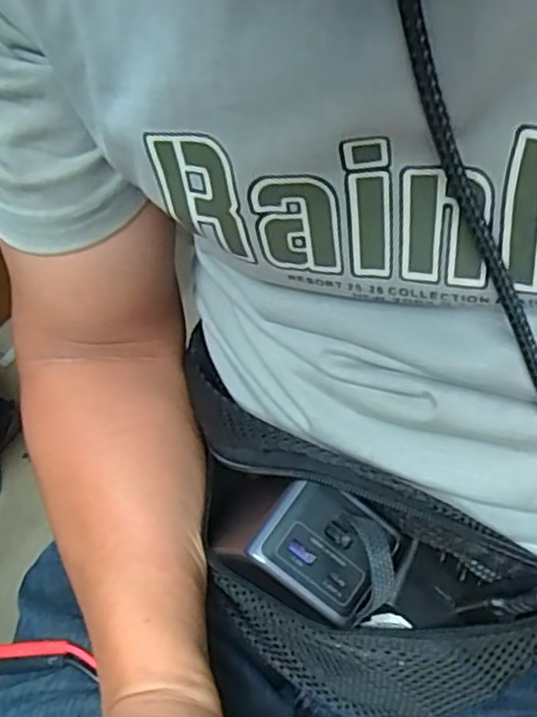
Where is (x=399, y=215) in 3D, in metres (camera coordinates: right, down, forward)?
(0.039, -0.040, 0.231)

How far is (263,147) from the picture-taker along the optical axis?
225 mm

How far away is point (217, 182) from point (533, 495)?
0.16 metres

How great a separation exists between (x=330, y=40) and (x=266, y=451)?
148 millimetres

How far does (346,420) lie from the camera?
28.9 cm

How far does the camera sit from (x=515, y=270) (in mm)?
221

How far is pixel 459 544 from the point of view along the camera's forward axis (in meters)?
0.27

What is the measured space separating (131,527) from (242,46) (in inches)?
7.63

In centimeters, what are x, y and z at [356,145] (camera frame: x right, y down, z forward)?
(2.4, -5.7, 21.6)

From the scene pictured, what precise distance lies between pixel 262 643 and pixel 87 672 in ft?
0.29

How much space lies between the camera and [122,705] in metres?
0.25

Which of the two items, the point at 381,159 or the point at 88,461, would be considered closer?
the point at 381,159

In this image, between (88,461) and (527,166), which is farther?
(88,461)

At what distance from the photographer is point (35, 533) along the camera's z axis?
103.7 centimetres

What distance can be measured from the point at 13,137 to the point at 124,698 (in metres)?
0.22

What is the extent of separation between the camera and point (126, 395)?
13.81 inches

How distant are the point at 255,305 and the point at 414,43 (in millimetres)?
138

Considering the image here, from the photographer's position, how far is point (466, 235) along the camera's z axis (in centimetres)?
22.4

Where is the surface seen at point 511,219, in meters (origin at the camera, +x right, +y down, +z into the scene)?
(0.067, -0.035, 0.212)

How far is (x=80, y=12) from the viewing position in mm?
237
